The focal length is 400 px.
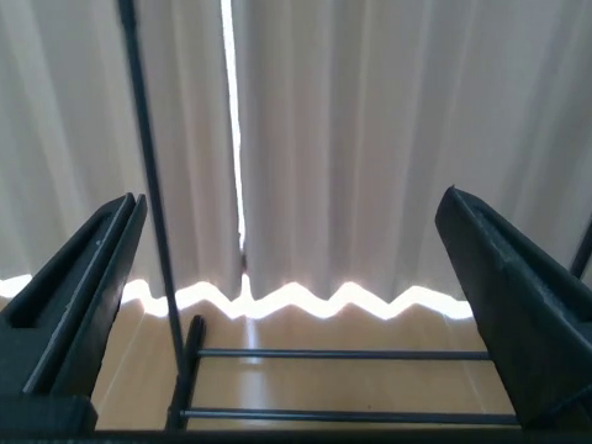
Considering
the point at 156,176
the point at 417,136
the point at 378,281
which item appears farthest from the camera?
the point at 378,281

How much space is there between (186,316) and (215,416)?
11.53 inches

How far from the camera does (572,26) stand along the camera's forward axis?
2.560ft

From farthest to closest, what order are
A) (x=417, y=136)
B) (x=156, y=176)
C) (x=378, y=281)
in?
(x=378, y=281) → (x=417, y=136) → (x=156, y=176)

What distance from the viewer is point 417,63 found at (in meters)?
0.822

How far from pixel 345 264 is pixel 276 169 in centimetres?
32.3

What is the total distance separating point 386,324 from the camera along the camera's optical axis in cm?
108.7

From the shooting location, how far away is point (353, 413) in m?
0.864

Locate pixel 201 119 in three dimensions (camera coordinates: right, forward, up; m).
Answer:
(-0.215, 0.892, 0.233)

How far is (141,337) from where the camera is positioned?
1000 millimetres

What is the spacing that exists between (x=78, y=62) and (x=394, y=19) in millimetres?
658

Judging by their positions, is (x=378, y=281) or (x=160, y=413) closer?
(x=160, y=413)

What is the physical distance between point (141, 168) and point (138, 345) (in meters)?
0.444

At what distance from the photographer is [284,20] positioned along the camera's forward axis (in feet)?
2.555

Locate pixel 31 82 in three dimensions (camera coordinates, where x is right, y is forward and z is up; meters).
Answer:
(-0.596, 0.849, 0.316)

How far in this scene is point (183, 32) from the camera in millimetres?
794

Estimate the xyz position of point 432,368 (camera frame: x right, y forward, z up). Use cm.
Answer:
(31.8, 97.9, -34.5)

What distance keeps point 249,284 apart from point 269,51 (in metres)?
0.588

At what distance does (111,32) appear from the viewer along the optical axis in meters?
0.791

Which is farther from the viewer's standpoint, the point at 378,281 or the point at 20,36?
the point at 378,281

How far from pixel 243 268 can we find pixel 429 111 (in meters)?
0.592

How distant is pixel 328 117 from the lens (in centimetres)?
87.8

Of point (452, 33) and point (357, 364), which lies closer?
point (452, 33)
